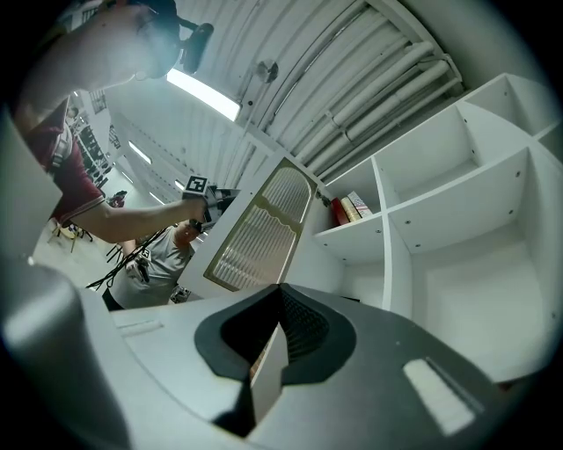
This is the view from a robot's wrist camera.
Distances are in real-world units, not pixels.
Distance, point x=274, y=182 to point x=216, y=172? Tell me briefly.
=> About 2.49 m.
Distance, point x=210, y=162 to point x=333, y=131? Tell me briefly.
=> About 2.28 m.
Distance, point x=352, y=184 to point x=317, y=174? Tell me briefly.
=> About 0.82 m.
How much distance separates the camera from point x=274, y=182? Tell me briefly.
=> Close to 0.50 m.
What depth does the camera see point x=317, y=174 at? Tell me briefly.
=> It's about 1.33 m away.
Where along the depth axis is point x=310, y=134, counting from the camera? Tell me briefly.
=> Around 1.34 m.
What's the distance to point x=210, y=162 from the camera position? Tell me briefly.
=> Roughly 2.26 m.
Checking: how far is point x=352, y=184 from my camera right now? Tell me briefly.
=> Roughly 0.58 m.
